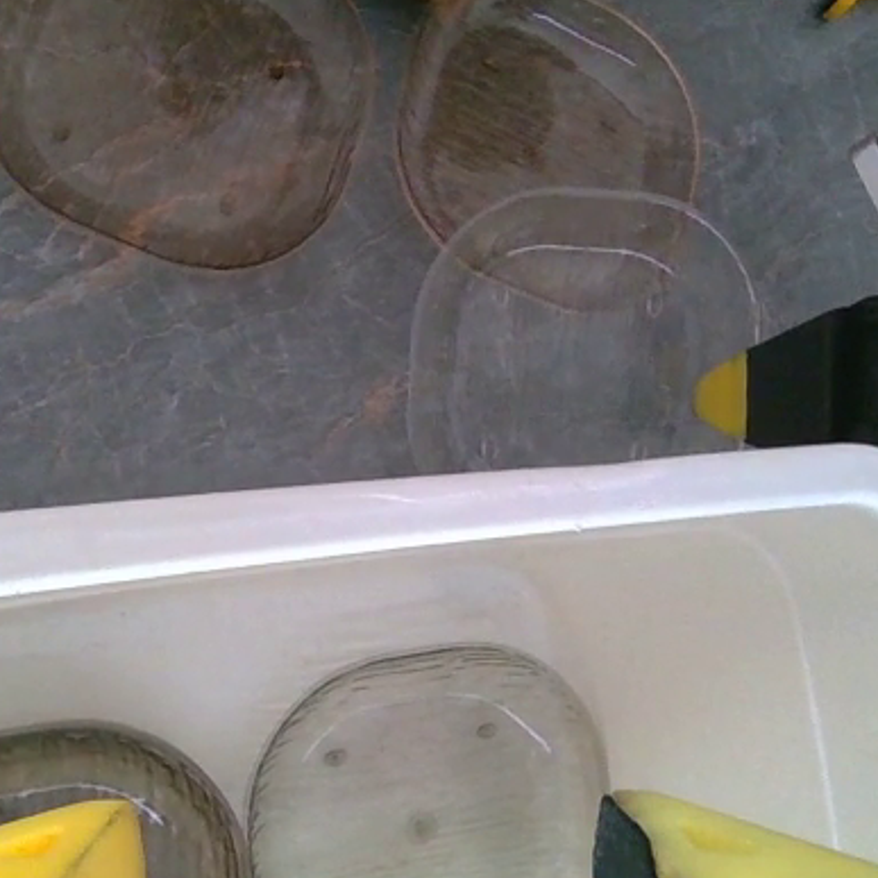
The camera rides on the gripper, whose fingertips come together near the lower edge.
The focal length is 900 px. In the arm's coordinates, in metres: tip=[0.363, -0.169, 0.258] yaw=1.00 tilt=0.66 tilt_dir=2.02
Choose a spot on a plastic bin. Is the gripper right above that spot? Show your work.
Plastic bin: at (321, 534)
Going straight down, the gripper lands at: (118, 675)
Error right in the image ≈ 0.018 m
Error up in the image ≈ 0.037 m
Image right, in the arm's axes = (cos(yaw), sin(yaw)) = (cos(1.00), sin(1.00)) = (0.540, 0.841)
Image up, in the arm's axes = (-sin(yaw), cos(yaw)) = (-0.841, 0.540)
Move = error right × image right + error up × image up = 0.018 × (0.540, 0.841) + 0.037 × (-0.841, 0.540) = (-0.021, 0.035) m
Target = tip + move = (0.363, -0.169) + (-0.021, 0.035) = (0.342, -0.134) m
Length of the move = √((-0.021)² + 0.035²) = 0.041 m
Lined up (within 0.02 m)? 0.041 ≥ 0.02, so no
